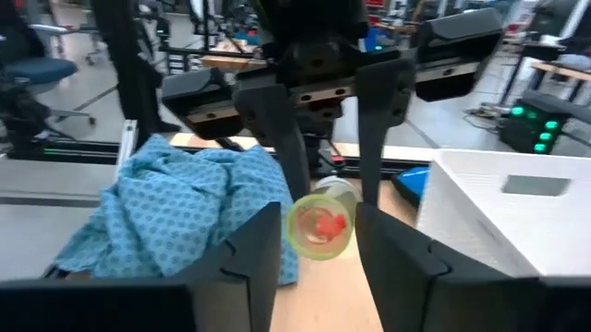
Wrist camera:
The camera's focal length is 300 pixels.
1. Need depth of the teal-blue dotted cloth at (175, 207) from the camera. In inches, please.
15.9 inches
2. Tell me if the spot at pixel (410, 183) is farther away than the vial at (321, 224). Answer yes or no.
yes
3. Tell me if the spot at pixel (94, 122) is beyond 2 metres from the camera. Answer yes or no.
yes
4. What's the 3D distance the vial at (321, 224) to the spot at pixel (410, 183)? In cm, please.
54.5 centimetres
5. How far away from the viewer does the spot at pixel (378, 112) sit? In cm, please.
16.5 centimetres
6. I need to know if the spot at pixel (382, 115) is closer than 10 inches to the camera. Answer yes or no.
yes
